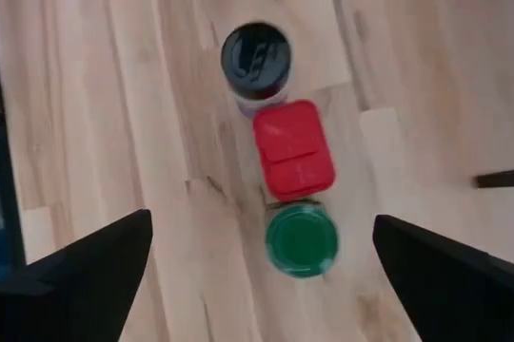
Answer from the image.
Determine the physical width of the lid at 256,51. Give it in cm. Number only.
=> 4.3
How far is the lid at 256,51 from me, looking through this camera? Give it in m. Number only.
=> 0.188
